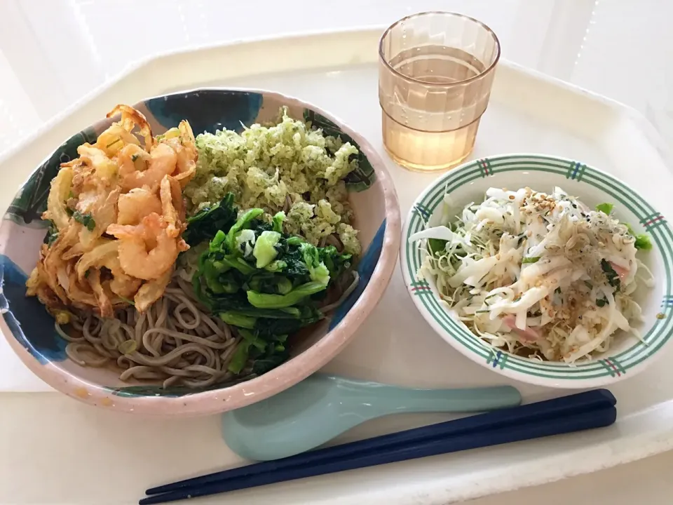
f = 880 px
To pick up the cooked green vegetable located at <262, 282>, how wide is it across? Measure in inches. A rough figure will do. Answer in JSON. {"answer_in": 3}
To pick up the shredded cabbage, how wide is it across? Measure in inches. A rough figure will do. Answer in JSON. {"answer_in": 5}
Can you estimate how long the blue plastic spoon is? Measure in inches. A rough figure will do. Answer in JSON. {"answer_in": 6}
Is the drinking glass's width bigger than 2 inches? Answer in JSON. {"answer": true}
